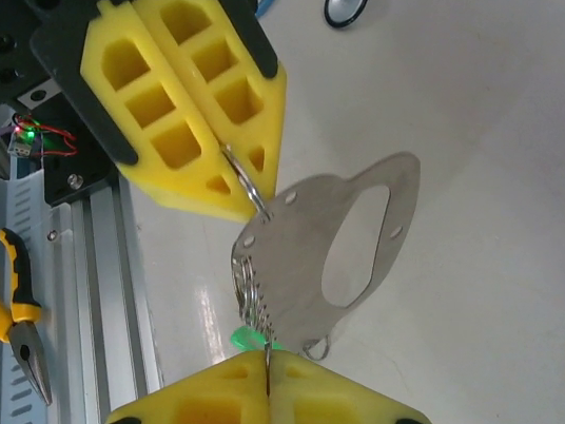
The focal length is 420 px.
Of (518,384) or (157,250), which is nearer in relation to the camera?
(518,384)

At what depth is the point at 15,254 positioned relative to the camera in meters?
0.321

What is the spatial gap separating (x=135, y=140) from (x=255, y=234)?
0.039m

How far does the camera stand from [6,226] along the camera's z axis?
0.361 meters

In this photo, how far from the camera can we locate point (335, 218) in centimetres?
13.5

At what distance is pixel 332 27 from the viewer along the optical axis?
1.190 feet

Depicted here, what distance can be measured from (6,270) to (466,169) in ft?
1.204

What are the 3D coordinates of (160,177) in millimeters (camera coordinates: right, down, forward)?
(-31, -9, 103)

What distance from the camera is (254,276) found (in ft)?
0.413

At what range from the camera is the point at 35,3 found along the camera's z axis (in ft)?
0.320

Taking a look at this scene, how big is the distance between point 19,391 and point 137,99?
28.9cm

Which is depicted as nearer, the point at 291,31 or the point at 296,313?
the point at 296,313

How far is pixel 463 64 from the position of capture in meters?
0.311

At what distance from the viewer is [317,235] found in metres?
0.135

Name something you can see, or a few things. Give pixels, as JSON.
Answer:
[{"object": "keyring", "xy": [349, 251]}]

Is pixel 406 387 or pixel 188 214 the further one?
pixel 188 214

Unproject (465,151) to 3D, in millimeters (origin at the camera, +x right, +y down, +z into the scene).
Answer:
(121, -40, 281)

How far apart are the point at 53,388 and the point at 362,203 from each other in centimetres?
25.2
